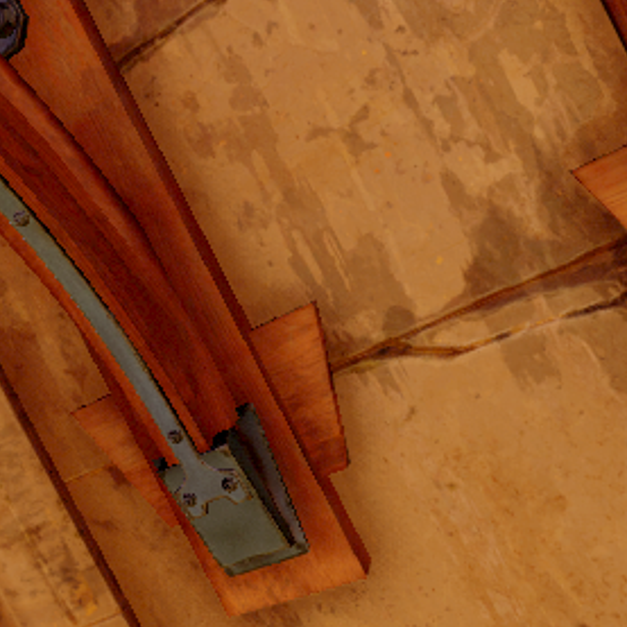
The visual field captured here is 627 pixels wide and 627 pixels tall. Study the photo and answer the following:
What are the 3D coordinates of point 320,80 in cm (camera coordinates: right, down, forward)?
(0, -40, 128)

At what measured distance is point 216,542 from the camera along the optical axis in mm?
1370

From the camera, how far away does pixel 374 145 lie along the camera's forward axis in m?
1.28

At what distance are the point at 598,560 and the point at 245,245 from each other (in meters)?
0.83

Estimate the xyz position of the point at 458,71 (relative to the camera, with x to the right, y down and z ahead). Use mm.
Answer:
(221, -388, 1237)

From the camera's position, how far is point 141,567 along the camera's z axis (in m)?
1.56

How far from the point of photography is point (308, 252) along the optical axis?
4.41 feet

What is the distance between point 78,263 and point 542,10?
0.83m

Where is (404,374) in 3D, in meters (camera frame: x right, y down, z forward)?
(0.15, 0.11, 1.36)

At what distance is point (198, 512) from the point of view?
1.34m

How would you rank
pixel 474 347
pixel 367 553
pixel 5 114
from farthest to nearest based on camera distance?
pixel 367 553
pixel 474 347
pixel 5 114

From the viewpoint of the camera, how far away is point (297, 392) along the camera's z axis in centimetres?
137

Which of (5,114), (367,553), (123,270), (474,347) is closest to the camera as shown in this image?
(5,114)

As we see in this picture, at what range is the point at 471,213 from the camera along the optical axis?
1279 mm

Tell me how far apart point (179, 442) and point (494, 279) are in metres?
0.61

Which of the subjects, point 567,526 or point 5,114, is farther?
point 567,526

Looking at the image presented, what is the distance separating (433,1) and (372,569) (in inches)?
40.5

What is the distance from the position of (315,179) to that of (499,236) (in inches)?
12.7

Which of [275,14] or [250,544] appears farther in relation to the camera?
[250,544]

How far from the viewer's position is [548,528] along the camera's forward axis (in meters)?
1.37

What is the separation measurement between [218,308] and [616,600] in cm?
87

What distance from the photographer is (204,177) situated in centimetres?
135

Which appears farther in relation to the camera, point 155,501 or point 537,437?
point 155,501
